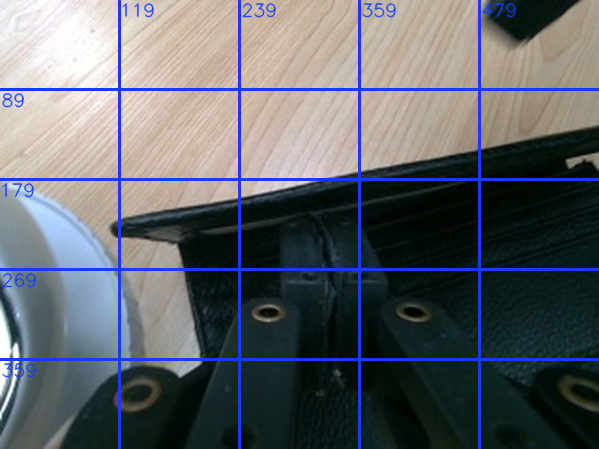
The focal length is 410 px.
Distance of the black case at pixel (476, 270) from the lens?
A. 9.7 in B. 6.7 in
B
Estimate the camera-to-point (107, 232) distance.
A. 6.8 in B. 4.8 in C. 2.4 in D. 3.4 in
A
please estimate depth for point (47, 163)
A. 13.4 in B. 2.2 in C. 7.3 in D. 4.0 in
C
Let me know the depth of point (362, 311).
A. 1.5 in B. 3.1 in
B
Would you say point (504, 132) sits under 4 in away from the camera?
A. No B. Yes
A
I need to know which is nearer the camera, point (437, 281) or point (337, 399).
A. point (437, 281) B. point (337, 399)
B
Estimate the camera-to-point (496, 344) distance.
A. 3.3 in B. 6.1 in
B
